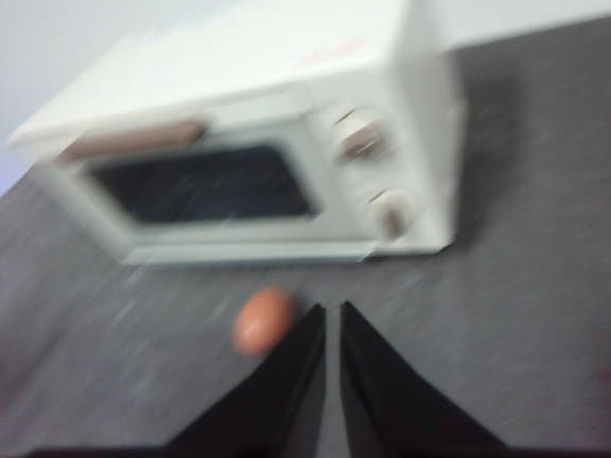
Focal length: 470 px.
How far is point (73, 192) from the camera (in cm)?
47.5
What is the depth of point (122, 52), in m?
0.51
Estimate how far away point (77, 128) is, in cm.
39.7
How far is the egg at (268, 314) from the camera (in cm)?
41.5
